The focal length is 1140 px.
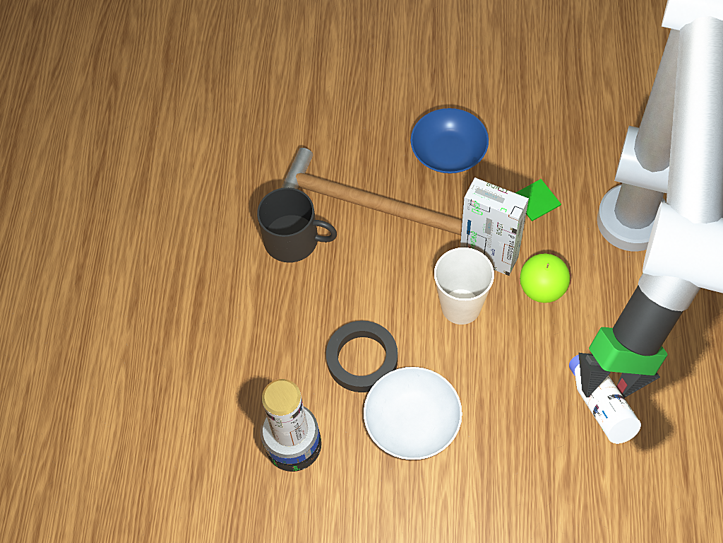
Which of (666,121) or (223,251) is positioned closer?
(666,121)

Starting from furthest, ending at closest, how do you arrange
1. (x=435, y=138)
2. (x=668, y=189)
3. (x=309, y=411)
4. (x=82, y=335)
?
1. (x=435, y=138)
2. (x=82, y=335)
3. (x=309, y=411)
4. (x=668, y=189)

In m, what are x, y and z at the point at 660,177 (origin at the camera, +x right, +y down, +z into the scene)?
(0.442, -0.138, 1.682)

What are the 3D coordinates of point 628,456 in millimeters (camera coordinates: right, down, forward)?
(398, 275, 1696)

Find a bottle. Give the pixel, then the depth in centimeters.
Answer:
[608, 408], 141.2 centimeters

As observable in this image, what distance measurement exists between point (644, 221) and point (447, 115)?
0.388 metres

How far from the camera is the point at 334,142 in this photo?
1.978 m

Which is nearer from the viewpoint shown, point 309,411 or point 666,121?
point 666,121

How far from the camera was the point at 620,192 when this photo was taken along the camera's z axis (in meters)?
1.797

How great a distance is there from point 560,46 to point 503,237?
491 millimetres

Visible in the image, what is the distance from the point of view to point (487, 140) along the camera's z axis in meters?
1.929

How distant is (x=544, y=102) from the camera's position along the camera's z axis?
2.000 meters

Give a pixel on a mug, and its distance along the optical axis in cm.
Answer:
(289, 220), 190.4 cm

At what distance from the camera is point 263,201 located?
1.828 m

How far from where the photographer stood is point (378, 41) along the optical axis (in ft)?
6.817

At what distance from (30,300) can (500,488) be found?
32.00 inches

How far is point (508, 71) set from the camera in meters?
2.035

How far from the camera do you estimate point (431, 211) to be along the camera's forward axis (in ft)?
6.164

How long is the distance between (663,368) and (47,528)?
0.960 metres
